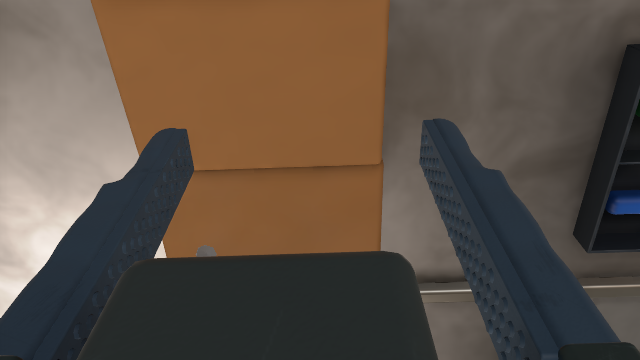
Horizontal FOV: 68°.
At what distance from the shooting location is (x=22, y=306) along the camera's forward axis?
3.55 inches

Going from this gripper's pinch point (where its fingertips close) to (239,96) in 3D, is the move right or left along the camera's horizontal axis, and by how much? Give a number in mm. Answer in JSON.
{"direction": "left", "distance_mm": 33}

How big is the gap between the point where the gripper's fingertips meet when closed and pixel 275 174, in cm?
9.0

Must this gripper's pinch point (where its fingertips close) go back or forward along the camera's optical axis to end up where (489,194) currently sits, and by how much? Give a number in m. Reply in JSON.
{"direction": "back", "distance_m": 0.050}

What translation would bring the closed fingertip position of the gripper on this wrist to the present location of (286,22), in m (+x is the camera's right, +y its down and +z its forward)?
(-0.009, -0.055, 0.035)

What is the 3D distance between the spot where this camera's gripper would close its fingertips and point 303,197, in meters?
0.098

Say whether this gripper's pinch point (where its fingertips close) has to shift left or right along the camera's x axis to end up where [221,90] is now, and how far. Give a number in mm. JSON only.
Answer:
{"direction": "left", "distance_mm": 41}

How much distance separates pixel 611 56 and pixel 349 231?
0.222 metres

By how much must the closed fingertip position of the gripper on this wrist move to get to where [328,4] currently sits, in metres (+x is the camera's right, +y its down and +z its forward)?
(0.009, -0.061, 0.031)

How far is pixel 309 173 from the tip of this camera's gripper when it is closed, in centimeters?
8.8

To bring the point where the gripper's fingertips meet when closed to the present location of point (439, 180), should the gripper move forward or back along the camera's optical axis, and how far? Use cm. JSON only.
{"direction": "back", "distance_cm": 2.8}

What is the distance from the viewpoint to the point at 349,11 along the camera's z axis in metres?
0.201

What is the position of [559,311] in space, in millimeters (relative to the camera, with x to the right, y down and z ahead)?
(42, 23, 84)

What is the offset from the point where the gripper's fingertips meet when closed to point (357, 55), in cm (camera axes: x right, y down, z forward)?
(2.2, -4.3, 4.4)

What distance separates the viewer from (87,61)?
32.5cm

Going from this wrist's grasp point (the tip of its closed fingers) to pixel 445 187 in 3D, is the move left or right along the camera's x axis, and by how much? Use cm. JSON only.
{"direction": "right", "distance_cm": 4.0}

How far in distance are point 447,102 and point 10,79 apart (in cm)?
30.9

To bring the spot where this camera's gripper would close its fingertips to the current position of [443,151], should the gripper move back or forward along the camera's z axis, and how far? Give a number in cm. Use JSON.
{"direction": "back", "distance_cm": 2.7}

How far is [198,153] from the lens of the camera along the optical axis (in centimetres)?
24.2

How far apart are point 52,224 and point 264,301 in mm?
412
